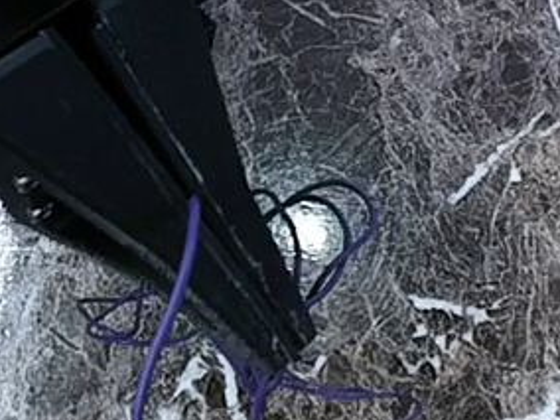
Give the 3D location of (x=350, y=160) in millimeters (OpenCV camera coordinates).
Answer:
(35, -24, 333)

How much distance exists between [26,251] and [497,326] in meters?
0.223

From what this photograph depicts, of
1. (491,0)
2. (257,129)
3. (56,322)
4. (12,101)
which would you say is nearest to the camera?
(12,101)

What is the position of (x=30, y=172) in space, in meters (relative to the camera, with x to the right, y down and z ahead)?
(-0.044, -0.006, 0.113)

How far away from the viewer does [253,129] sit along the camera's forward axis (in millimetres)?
337

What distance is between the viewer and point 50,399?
275 millimetres

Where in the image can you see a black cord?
[326, 202]

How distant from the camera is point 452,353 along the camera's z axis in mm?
297

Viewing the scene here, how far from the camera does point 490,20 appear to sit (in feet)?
1.245

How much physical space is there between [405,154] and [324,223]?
2.27 inches

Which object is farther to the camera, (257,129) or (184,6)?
(257,129)

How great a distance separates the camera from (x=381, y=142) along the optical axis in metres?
0.339

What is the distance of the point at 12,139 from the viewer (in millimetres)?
108

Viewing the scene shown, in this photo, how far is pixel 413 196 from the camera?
0.328 m

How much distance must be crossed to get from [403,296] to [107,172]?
215mm

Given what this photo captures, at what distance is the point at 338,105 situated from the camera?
0.347 metres

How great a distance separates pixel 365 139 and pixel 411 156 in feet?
0.081

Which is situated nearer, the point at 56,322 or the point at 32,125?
the point at 32,125
